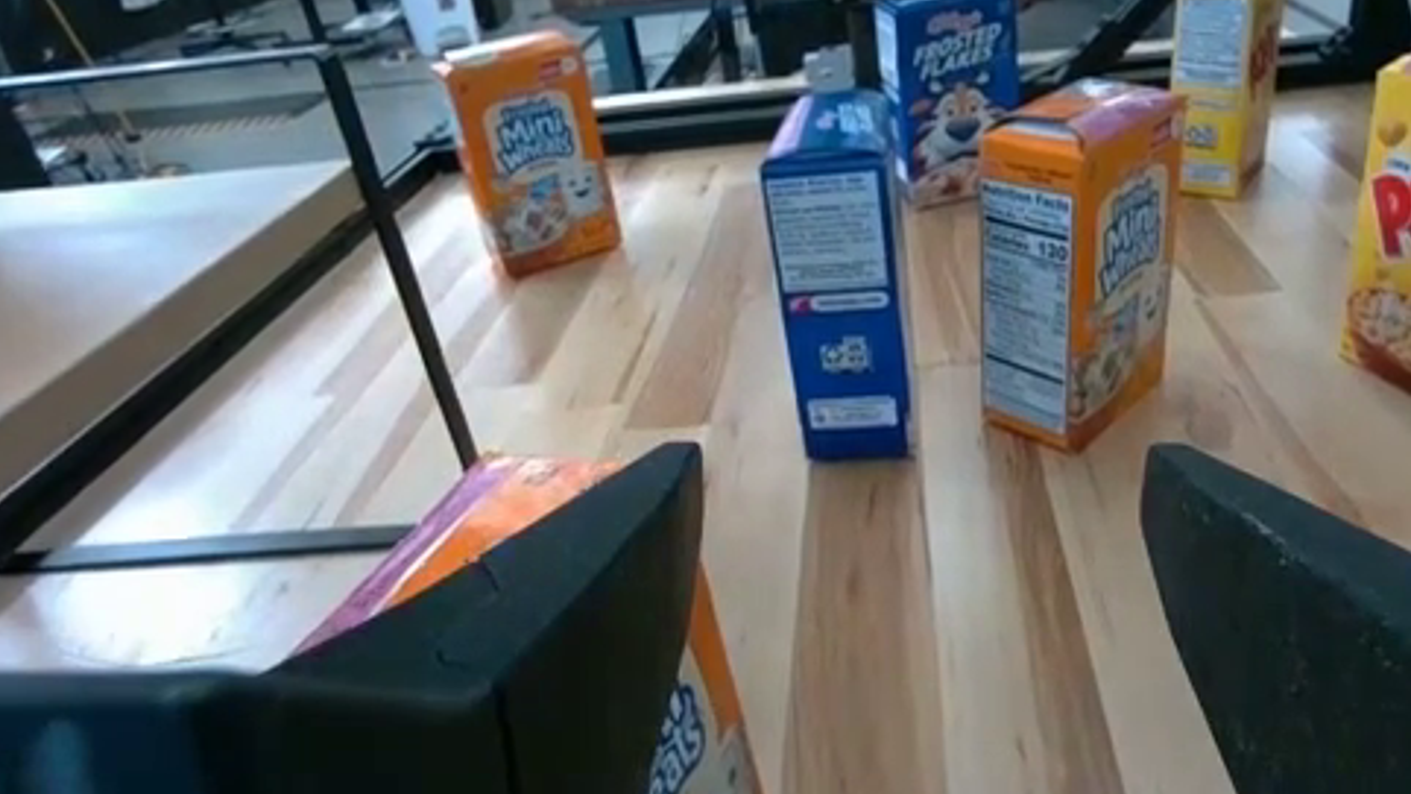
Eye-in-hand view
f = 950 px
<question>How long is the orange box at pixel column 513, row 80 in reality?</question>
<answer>approximately 0.130 meters</answer>
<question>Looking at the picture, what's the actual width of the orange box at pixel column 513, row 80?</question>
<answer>approximately 0.078 meters</answer>
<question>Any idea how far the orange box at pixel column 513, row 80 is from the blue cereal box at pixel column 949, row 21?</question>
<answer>approximately 0.246 meters</answer>
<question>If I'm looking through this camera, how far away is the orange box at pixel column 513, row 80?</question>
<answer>approximately 0.520 meters</answer>
